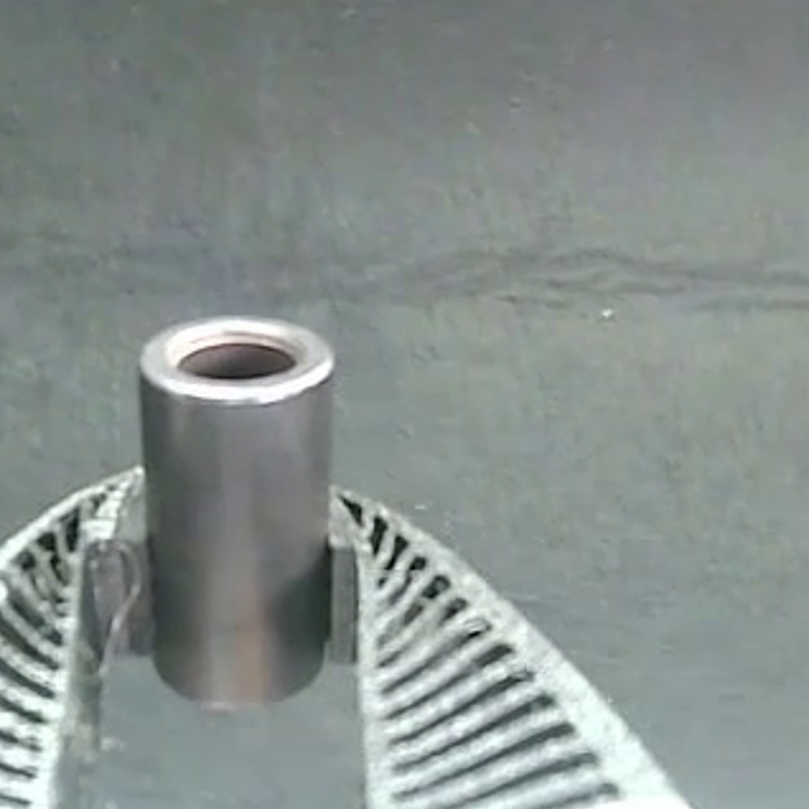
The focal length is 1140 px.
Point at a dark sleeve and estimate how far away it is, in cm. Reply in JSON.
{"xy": [240, 449], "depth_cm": 10.9}
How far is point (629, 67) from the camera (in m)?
0.334
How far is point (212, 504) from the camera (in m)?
0.112
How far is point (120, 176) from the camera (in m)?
0.262
